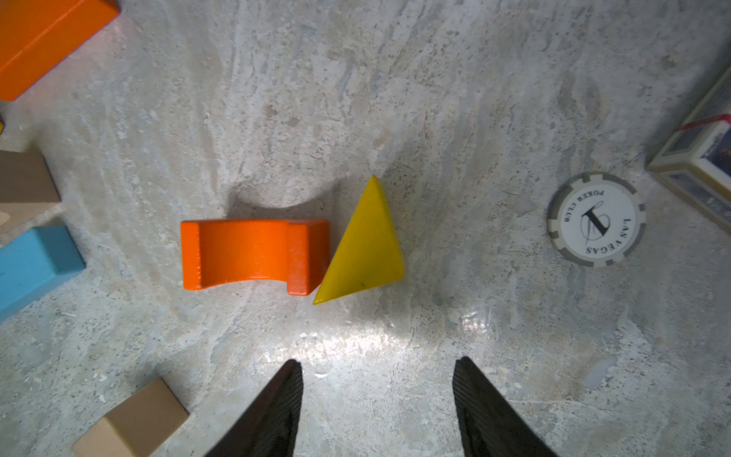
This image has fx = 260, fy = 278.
Would you disagree or agree with calling it a mistake to say the poker chip at (597, 208) is left of the gripper from the camera's view?
(A) disagree (B) agree
Answer: (B)
In the picture, if the poker chip at (597, 208) slid a little to the right, would the sideways gap between the poker chip at (597, 208) and the orange arch block at (232, 250) widen?
(A) yes (B) no
Answer: (A)
In a left-right mirrored copy of this photo, which side shows the orange arch block at (232, 250), left or right?
(A) left (B) right
Answer: (B)
